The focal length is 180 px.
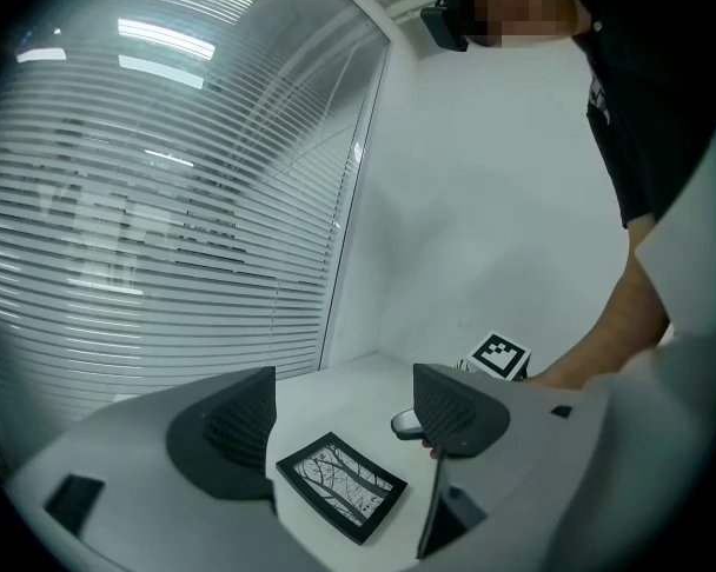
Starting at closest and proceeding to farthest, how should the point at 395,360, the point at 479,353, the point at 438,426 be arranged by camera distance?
the point at 438,426
the point at 479,353
the point at 395,360

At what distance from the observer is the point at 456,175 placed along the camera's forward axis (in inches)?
22.27

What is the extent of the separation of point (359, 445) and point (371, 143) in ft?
2.73

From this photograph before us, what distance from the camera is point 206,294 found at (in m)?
0.28

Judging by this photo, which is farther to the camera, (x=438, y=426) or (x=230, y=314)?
(x=230, y=314)

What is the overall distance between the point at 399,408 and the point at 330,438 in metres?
0.20

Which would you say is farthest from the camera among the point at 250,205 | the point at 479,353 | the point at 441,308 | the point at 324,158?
the point at 441,308

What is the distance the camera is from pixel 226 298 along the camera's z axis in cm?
31.6

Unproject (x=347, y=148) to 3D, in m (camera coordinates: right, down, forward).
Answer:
(-0.029, -0.433, 0.473)

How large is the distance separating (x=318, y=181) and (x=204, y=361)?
1.688 ft

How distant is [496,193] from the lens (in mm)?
481

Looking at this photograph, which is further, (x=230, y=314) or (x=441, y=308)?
(x=441, y=308)

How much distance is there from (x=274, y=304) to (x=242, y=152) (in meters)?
0.35

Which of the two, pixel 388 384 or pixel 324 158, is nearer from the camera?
pixel 324 158

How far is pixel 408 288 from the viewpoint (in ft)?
2.19

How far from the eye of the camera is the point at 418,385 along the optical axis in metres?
0.08

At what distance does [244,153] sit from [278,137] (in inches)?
3.85

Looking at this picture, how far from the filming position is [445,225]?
0.59 meters

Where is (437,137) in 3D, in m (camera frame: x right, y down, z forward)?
(0.357, -0.656, 0.606)

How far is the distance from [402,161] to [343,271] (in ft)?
1.91

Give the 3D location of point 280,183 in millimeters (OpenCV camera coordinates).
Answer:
(-179, -240, 357)

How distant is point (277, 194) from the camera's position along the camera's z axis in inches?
14.09

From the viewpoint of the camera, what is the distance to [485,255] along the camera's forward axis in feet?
1.66
